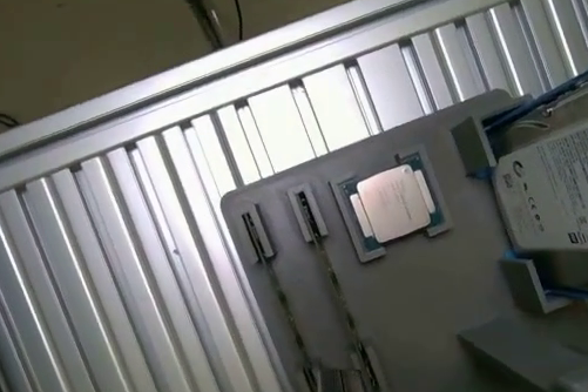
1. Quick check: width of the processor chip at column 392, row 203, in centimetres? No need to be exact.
5
